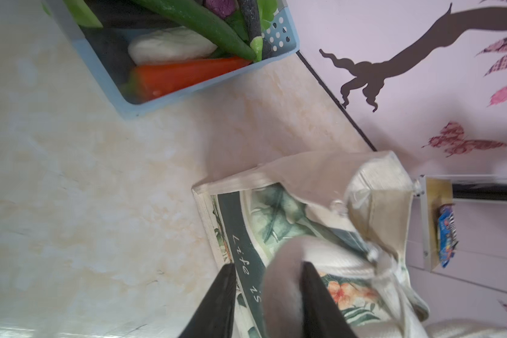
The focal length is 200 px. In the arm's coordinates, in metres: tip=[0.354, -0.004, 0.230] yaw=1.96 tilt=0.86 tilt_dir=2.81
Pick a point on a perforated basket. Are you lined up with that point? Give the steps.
Perforated basket: at (281, 35)
Going straight down, the gripper lands at: (263, 277)
Error right in the image: about 0.161 m
Error up in the image: about 0.284 m
Image right, in the arm's axes = (cos(yaw), sin(yaw)) = (cos(1.96), sin(1.96)) = (-0.379, 0.925)
Image up, in the arm's axes = (-sin(yaw), cos(yaw)) = (-0.925, -0.379)
Move = error right * image right + error up * image up = 0.161 * (-0.379, 0.925) + 0.284 * (-0.925, -0.379) = (-0.324, 0.041) m
Goal = tip + move = (0.354, -0.004) + (-0.324, 0.041) = (0.030, 0.037) m
Length of the move = sqrt((-0.324)^2 + 0.041^2) = 0.327 m
Lined up (within 0.02 m)? 0.327 >= 0.02, so no
